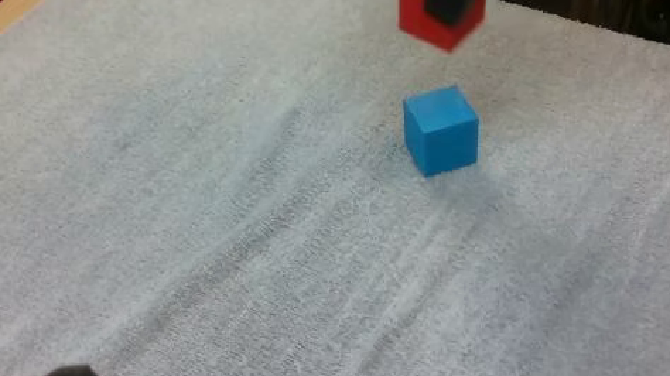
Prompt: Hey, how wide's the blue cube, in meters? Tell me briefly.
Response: The true width of the blue cube is 0.054 m.

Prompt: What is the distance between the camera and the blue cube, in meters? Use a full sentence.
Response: As far as I can tell, the blue cube is 0.570 m from the camera.

